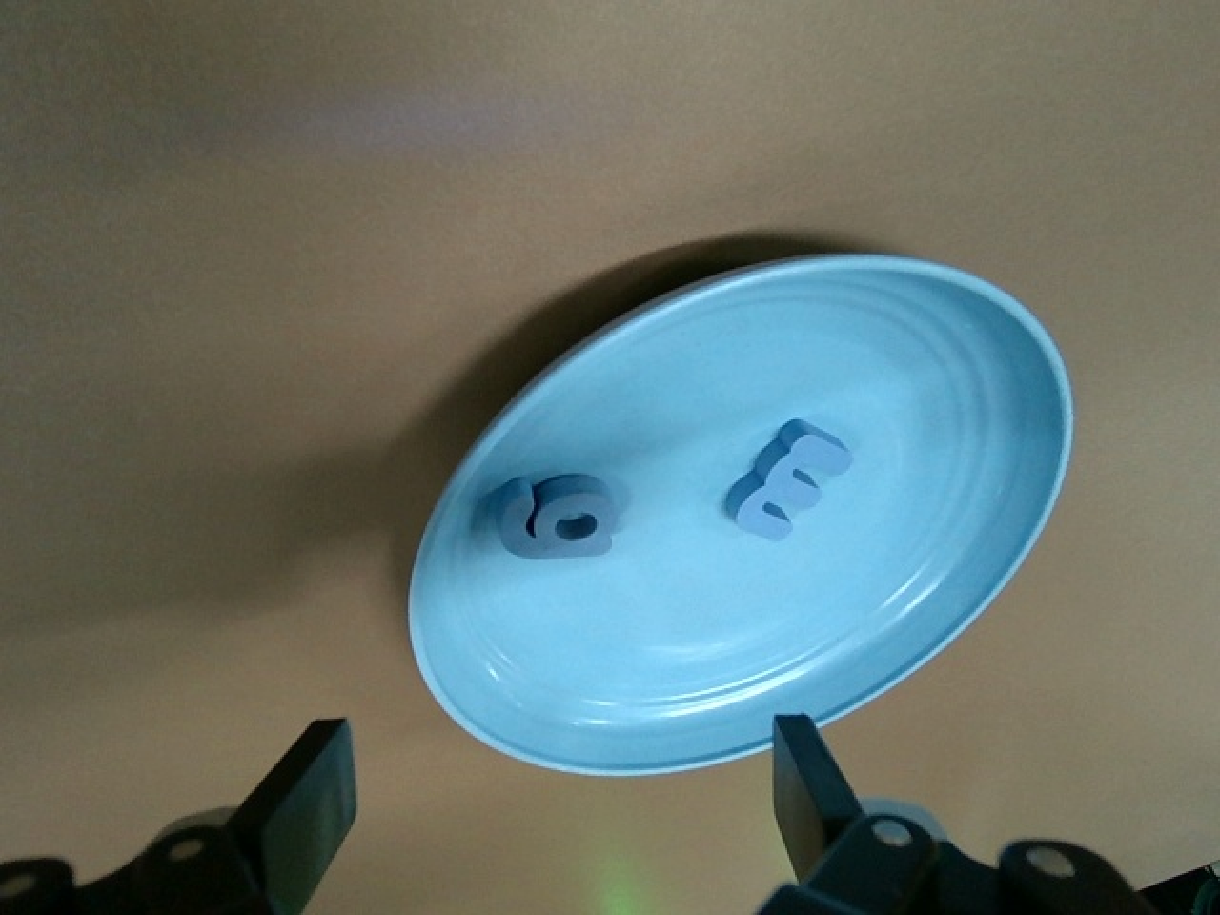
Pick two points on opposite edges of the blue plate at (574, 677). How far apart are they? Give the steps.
True size ≈ 18.6 cm
Edges: (414, 651), (1066, 374)
Size in the image = √((1066 - 414)² + (651 - 374)²) = 708 px
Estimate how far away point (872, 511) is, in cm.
24.0
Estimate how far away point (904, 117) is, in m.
0.165
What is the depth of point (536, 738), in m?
0.238
